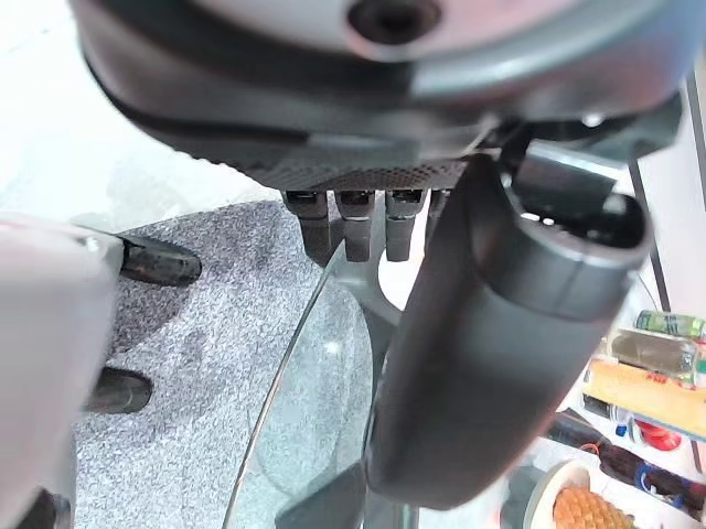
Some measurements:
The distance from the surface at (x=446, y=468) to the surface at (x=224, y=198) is 66.8 cm.
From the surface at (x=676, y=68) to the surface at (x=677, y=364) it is 60.8 cm.
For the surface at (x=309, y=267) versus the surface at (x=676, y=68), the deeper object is the surface at (x=309, y=267).
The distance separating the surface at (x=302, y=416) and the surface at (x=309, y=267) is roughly 33.3 cm.
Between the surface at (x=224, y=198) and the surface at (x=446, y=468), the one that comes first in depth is the surface at (x=446, y=468).
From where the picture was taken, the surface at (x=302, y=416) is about 74.6 cm away.
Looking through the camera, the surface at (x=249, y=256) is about 65.2 cm away.
